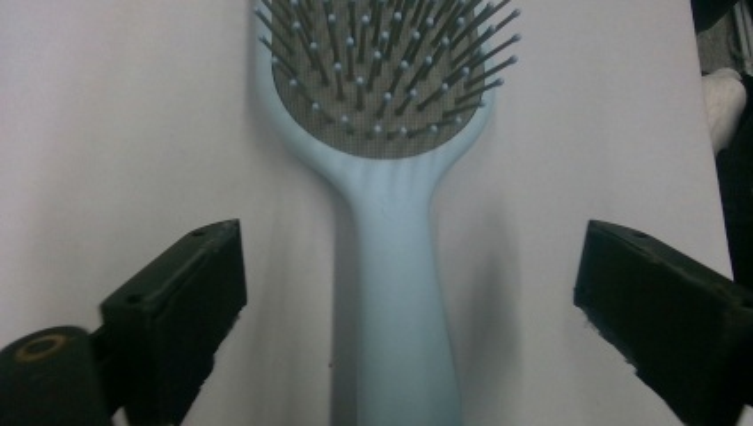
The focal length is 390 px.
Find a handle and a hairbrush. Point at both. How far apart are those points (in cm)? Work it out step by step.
Handle: pixel (409, 394), depth ≈ 9.5 cm
Hairbrush: pixel (377, 75), depth ≈ 9.4 cm
Difference across the image ≈ 7.9 cm
Depth difference = 9.5 - 9.4 = 0.1 cm
Distance = sqrt(difference across the image^2 + depth difference^2) = sqrt(7.9^2 + 0.1^2) = 7.9 cm
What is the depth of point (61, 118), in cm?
11.9
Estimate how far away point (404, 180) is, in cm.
10.8
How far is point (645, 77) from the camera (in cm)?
14.6
